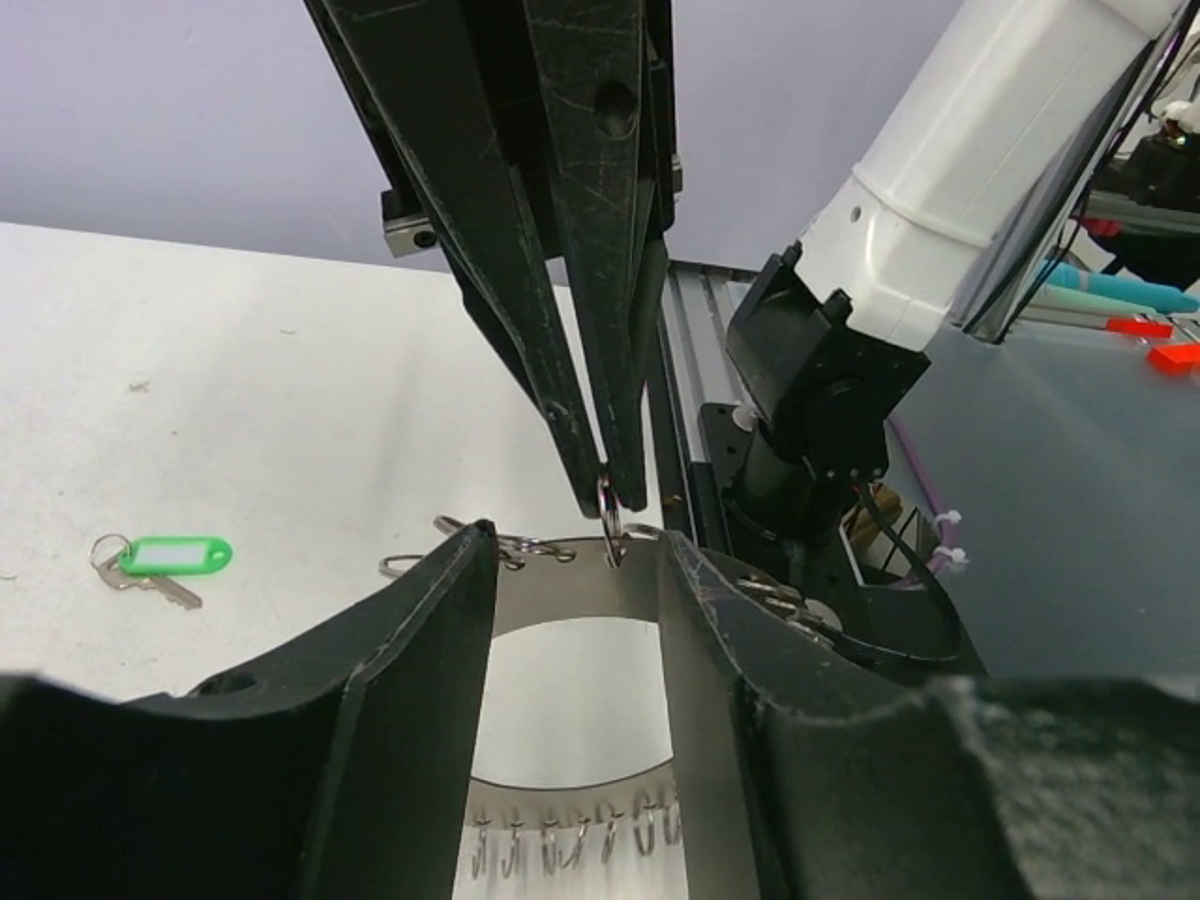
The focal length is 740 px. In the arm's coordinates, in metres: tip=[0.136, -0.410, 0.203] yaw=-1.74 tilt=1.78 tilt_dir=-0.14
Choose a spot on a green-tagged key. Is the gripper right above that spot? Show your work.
Green-tagged key: at (152, 554)
Where the gripper would land: (566, 572)
Error right in the image ≈ -0.184 m
Error up in the image ≈ 0.135 m
Image right, in the arm's axes = (cos(yaw), sin(yaw)) = (cos(-1.74), sin(-1.74)) = (-0.168, -0.986)
Image up, in the arm's axes = (-sin(yaw), cos(yaw)) = (0.986, -0.168)
Move = error right * image right + error up * image up = -0.184 * (-0.168, -0.986) + 0.135 * (0.986, -0.168) = (0.164, 0.159) m
New position = tip + move = (0.136, -0.410) + (0.164, 0.159) = (0.300, -0.251) m
Length of the move = sqrt(0.164^2 + 0.159^2) = 0.228 m
Lined up (within 0.02 m)? 0.228 >= 0.02, so no
